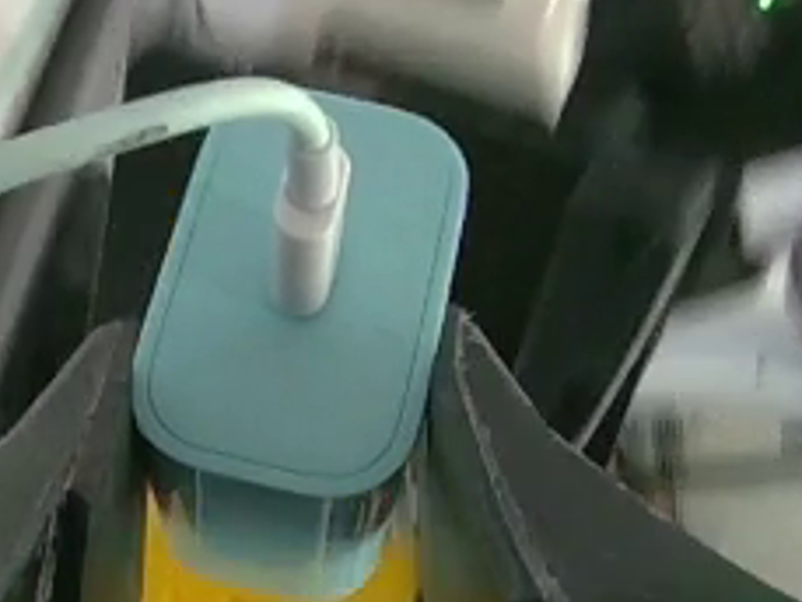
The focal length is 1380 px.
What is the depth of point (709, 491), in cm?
450.6
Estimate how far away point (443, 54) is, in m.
0.260
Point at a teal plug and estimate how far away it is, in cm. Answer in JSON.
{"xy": [274, 414], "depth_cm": 12.4}
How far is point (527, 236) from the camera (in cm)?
25.6
